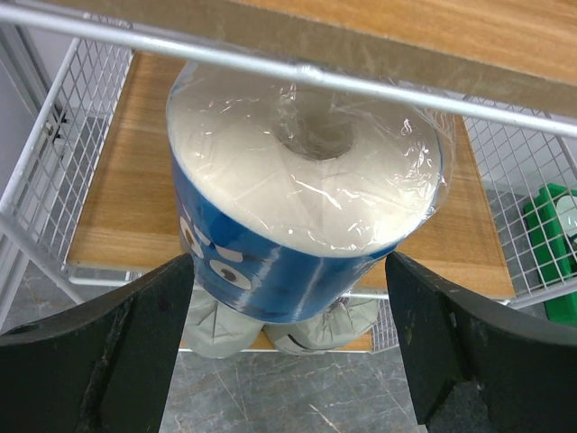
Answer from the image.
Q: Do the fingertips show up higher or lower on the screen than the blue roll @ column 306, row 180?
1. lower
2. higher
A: 1
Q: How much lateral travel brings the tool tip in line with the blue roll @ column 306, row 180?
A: right: 6 mm
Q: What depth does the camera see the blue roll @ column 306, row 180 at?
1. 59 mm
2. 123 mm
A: 2
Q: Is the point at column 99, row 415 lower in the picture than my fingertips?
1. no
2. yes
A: 2
